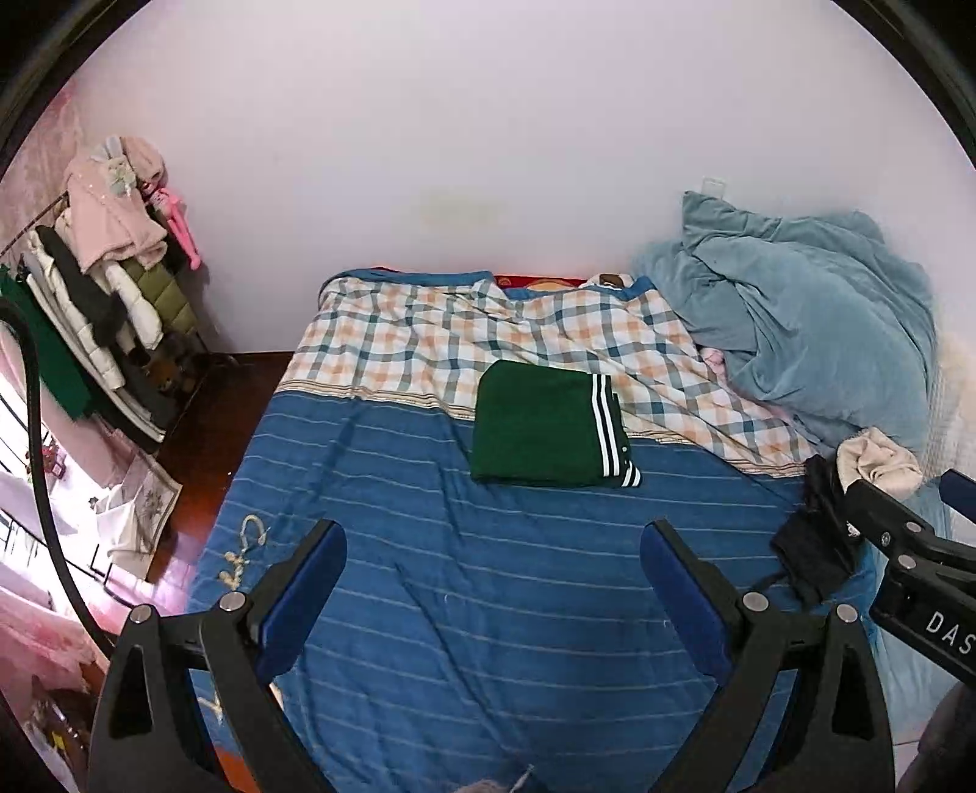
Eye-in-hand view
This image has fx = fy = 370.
Looking at the gripper camera image, is the folded green garment at pixel [537, 424] wider than 40cm?
(A) No
(B) Yes
Answer: A
The folded green garment at pixel [537, 424] needs to end up where the blue striped bedcover at pixel [488, 610] is; how far left/right, up/down and forward/back should it go by the camera's axes?
(A) right 10.0cm; up 31.9cm; back 18.1cm
(B) left 10.0cm; down 31.9cm; back 18.1cm
(C) right 10.0cm; down 31.9cm; back 18.1cm
(D) left 10.0cm; up 31.9cm; back 18.1cm
Answer: B
